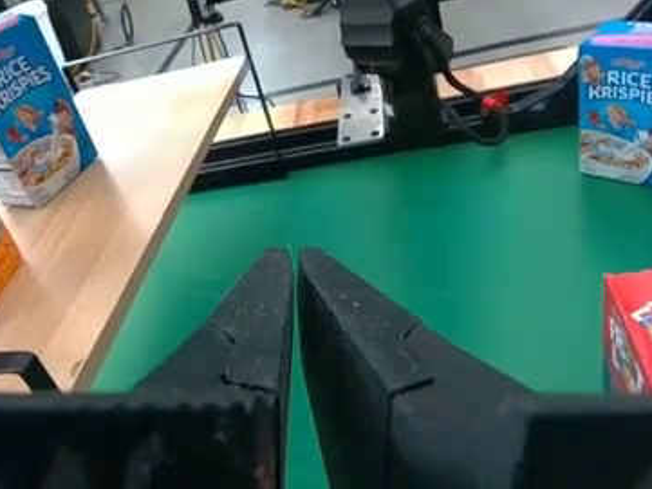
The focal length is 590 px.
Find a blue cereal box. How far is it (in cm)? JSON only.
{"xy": [642, 56], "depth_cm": 41.8}
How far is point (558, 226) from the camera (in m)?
0.46
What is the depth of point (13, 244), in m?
0.36
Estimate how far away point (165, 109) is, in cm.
51.3
